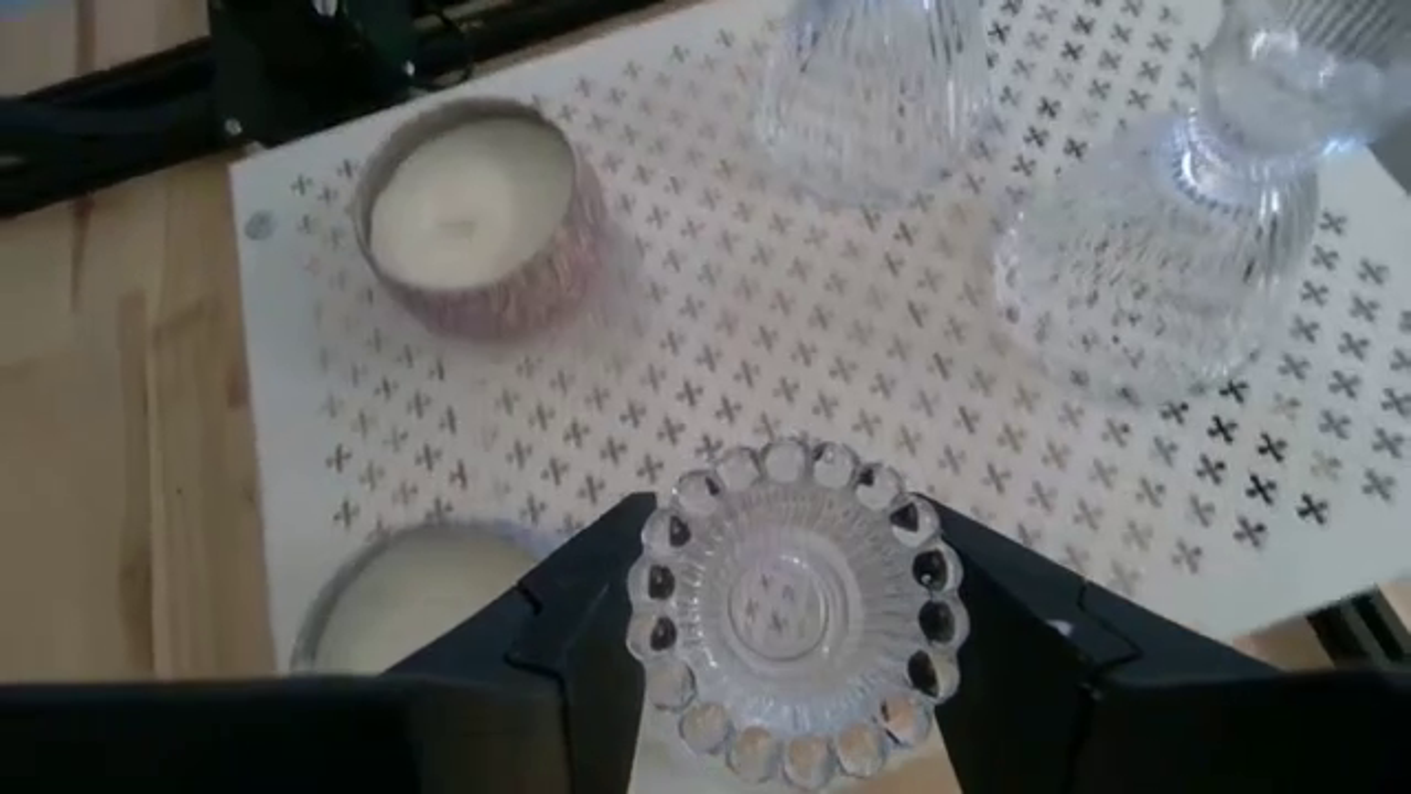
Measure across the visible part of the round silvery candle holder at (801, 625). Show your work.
Physical size ≈ 3.7 cm
Edges: (634, 608), (967, 619)
Size in pixels = √((967 - 634)² + (619 - 608)²) = 333 px
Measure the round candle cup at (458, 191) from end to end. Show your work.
Physical size ≈ 6.6 cm
Edges: (404, 124), (560, 316)
Size in pixels = √((560 - 404)² + (316 - 124)²) = 247 px
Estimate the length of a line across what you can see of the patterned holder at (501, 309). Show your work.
Physical size ≈ 6.6 cm
Edges: (404, 124), (561, 317)
Size in pixels = √((561 - 404)² + (317 - 124)²) = 249 px
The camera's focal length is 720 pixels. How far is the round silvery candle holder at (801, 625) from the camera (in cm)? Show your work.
Depth = focal length × physical size / size in pixels = 720 × 3.7 / 333 = 8.0 cm
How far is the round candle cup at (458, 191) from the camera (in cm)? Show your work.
Depth = focal length × physical size / size in pixels = 720 × 6.6 / 247 = 19.2 cm
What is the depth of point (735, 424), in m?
0.19
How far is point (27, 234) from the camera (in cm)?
43.3
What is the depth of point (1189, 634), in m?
0.06
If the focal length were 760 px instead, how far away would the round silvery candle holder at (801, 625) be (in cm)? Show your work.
Depth = focal length × physical size / size in pixels = 760 × 3.7 / 333 = 8.4 cm
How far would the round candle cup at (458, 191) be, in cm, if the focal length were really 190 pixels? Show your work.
Depth = focal length × physical size / size in pixels = 190 × 6.6 / 247 = 5.1 cm
